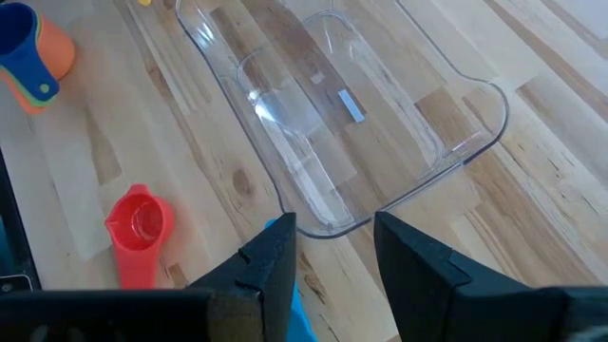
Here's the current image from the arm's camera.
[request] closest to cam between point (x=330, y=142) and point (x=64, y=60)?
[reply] point (x=330, y=142)
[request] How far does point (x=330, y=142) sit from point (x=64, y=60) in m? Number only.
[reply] 0.354
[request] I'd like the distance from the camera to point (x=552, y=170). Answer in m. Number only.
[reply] 0.288
